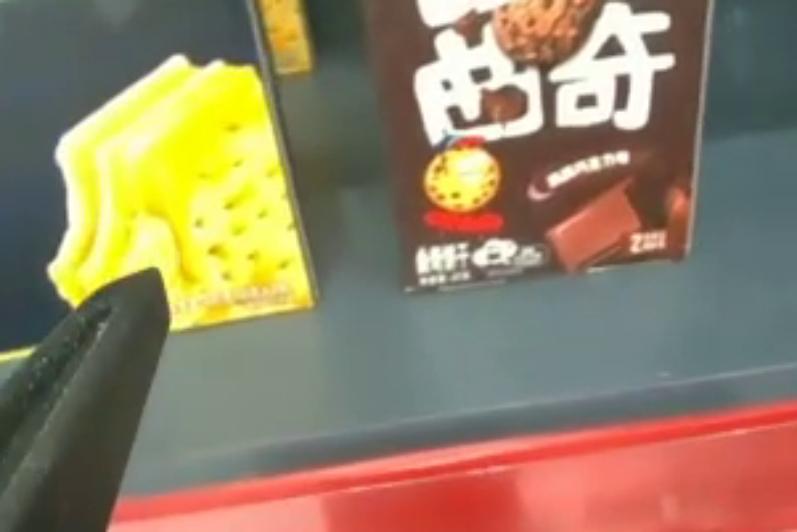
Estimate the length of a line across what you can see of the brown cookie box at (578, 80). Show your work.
Real size: about 9.1 cm
Endpoints: (377, 80), (705, 80)
Size in the image = 705 - 377 = 328 px
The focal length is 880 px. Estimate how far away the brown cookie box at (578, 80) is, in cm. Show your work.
Distance from the camera = focal length * real size / size in the image = 880 * 9.1 / 328 = 24.4 cm
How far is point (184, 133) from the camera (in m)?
0.237
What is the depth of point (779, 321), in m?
0.256
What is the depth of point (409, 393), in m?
0.245
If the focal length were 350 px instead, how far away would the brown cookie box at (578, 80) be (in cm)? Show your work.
Distance from the camera = focal length * real size / size in the image = 350 * 9.1 / 328 = 9.7 cm
